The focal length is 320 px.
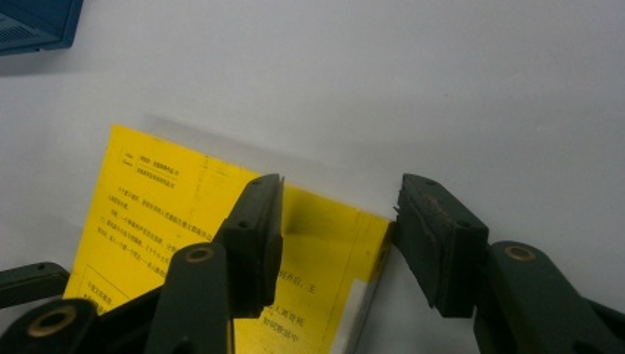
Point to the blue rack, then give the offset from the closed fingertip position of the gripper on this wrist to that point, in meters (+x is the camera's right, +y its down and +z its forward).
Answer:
[37,25], offset (-0.195, -0.109, 0.104)

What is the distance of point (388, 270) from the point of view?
0.353ft

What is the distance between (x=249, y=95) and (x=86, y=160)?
0.426 feet

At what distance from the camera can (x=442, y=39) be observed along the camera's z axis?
0.11 meters

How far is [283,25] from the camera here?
0.14 meters

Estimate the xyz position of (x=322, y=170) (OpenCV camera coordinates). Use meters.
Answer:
(0.004, -0.003, 0.125)

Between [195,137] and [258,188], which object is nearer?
[258,188]

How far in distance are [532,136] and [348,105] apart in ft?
0.20

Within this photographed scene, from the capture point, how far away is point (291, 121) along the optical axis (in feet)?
0.44

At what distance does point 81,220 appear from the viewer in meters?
0.19

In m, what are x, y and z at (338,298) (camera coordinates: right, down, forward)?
(0.008, 0.037, 0.096)

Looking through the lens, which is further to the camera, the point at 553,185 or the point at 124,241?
the point at 124,241

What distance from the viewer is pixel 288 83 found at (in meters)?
0.14

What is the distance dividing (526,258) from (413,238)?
0.080 feet

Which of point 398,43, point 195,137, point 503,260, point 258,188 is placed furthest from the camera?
point 195,137

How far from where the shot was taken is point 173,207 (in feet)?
0.38

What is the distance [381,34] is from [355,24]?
0.040ft

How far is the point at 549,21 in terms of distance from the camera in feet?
0.32
